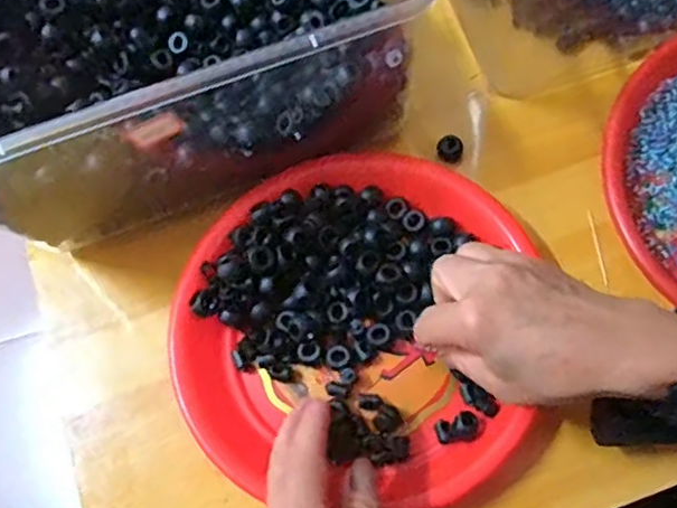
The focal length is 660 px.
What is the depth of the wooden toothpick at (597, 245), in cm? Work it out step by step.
Endpoints: (588, 211), (607, 288)
Real size ≈ 5.3 cm
Size in pixels = √((607 − 588)² + (288 − 211)²) = 79 px
Distance from the camera = focal length × real size ÷ size in pixels = 660 × 5.3 ÷ 79 = 44.3 cm
